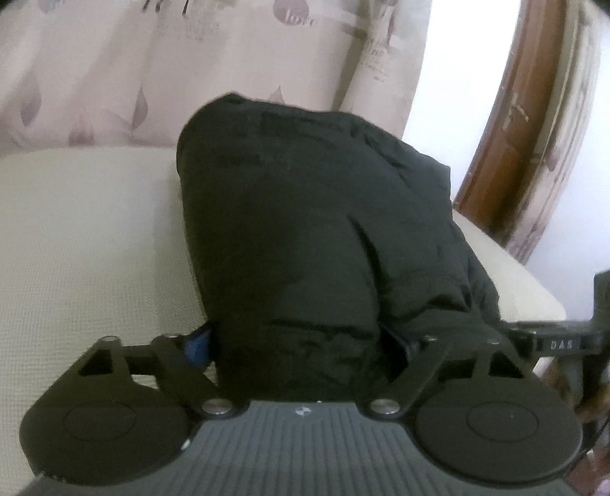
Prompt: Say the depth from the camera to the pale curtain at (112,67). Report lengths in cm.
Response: 36.0 centimeters

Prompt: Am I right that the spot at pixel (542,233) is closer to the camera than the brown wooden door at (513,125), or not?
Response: no

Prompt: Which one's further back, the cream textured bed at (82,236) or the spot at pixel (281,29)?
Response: the spot at pixel (281,29)

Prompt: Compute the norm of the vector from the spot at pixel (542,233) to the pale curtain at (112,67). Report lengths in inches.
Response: 74.5 inches

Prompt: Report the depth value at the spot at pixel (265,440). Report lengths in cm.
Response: 4.9 centimeters

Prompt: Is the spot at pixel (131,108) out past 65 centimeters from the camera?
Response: no

